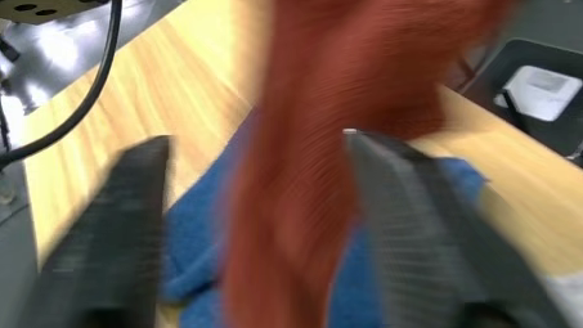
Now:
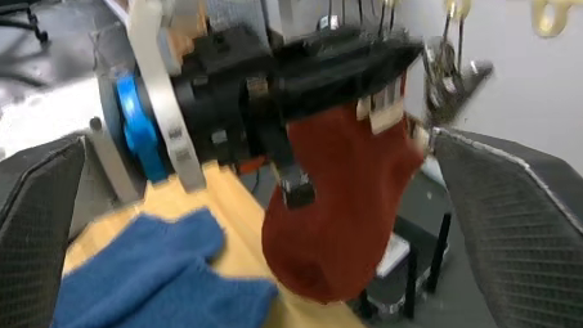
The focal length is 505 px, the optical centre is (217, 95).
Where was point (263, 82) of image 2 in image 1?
moved
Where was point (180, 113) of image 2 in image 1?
moved
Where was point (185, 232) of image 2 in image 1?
hidden
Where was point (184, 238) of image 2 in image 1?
hidden
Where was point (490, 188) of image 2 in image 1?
on the gripper
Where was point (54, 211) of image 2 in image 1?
on the gripper
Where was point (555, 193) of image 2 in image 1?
on the gripper
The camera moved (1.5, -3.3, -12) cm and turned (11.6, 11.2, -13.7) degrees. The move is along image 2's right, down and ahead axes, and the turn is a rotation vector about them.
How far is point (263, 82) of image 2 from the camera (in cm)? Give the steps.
In image 1: it moved, so can't triangulate
Depth by eye ~ 20.9 cm
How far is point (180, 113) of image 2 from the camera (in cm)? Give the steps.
In image 1: it moved, so can't triangulate
Depth by eye ~ 20.1 cm
